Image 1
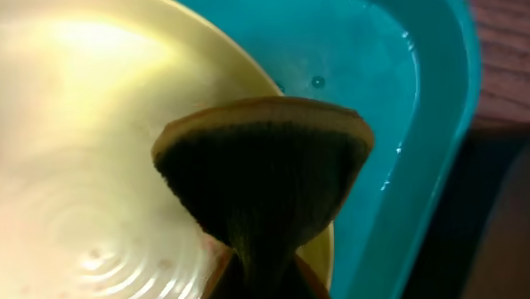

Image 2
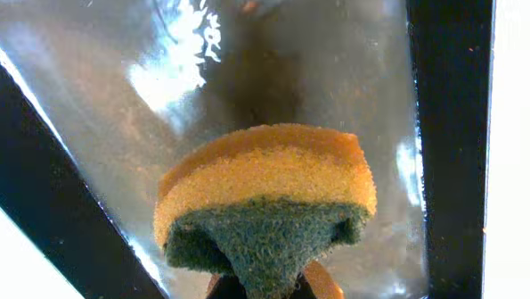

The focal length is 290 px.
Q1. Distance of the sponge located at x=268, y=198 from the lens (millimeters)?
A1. around 61 millimeters

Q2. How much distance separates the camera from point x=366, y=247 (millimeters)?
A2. around 179 millimeters

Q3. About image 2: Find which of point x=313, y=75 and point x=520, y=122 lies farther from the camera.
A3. point x=520, y=122

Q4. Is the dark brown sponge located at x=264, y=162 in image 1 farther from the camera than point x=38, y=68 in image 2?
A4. no

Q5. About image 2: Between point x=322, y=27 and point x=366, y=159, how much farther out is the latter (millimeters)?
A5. around 28 millimeters

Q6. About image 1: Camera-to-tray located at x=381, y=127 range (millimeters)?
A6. around 122 millimeters

